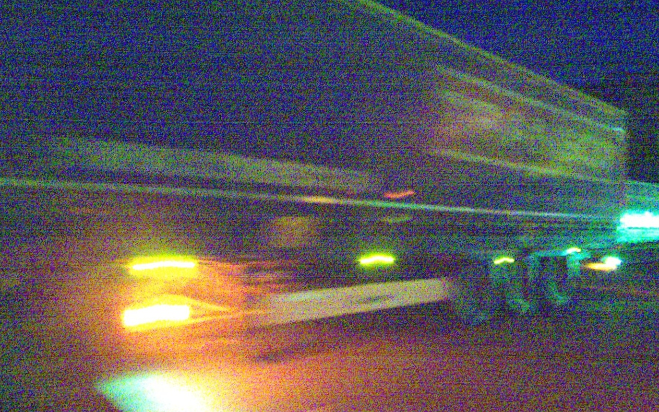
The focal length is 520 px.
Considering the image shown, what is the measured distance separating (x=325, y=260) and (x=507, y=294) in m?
3.83

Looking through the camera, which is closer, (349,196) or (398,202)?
(349,196)

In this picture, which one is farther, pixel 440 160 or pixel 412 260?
pixel 412 260

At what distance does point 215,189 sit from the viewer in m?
4.44

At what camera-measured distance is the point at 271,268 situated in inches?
203

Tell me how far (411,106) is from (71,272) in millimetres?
4244

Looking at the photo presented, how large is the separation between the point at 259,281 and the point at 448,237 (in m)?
2.84

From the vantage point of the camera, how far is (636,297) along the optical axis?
10638 mm

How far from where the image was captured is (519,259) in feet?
27.5

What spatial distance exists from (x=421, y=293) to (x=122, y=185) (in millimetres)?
4118

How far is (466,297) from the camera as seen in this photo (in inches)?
292

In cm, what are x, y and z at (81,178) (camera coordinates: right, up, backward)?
(-180, 19, -370)

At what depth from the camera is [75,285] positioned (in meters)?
3.89

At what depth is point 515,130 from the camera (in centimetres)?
819

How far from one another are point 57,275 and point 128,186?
944 mm

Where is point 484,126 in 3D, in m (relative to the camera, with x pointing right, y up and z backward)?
(2.22, 1.10, -7.56)

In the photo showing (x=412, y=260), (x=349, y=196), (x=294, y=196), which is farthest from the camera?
(x=412, y=260)

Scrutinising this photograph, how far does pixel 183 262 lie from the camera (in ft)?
14.8

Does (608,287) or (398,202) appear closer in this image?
(398,202)

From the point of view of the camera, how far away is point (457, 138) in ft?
23.2

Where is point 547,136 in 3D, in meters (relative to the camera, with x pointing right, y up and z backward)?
(3.65, 1.12, -8.95)

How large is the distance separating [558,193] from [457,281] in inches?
127

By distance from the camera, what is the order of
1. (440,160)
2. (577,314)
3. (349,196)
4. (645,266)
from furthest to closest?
(645,266) → (577,314) → (440,160) → (349,196)
